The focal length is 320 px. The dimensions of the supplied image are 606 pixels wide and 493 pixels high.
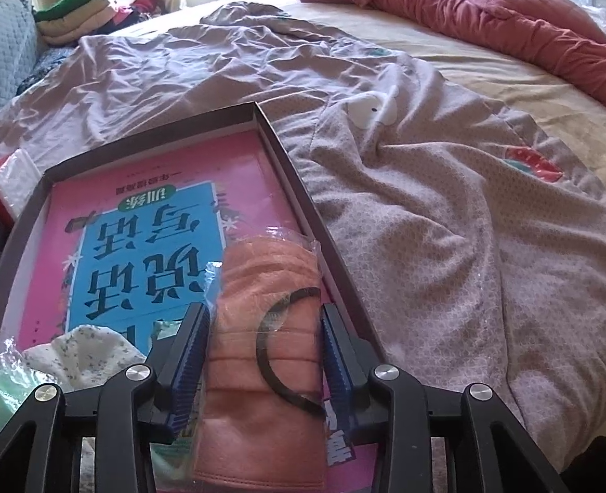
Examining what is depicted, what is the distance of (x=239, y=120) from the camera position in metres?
0.272

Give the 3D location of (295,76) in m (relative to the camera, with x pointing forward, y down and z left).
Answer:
(0.380, -0.222, 0.005)

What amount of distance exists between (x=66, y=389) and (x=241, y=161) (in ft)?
0.678

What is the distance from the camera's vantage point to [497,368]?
0.128 meters

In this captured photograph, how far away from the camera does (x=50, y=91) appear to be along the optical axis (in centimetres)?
45.5

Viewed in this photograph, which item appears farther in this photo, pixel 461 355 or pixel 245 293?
pixel 461 355

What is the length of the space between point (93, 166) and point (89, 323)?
17.0 centimetres

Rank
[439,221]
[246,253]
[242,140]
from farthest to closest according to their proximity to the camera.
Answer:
1. [242,140]
2. [439,221]
3. [246,253]

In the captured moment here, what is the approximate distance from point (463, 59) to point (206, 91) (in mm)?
417

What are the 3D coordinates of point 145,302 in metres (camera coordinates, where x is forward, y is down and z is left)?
(0.169, 0.034, 0.090)

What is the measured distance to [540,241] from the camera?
0.174 metres

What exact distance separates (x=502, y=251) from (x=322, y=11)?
2.816 ft

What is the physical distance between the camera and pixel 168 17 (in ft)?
3.605

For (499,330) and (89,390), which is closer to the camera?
(89,390)

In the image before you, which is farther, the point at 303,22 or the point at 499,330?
the point at 303,22

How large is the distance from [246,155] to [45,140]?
1.178 ft

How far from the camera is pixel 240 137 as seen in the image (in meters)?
0.271

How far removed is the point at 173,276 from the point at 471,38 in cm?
68.9

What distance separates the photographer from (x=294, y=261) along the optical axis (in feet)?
0.384

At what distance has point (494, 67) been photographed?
396mm

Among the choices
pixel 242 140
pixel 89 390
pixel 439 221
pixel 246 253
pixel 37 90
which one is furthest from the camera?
pixel 37 90

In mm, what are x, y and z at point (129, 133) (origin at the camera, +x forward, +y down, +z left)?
(287, -119, 181)

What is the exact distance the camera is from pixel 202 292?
0.569ft
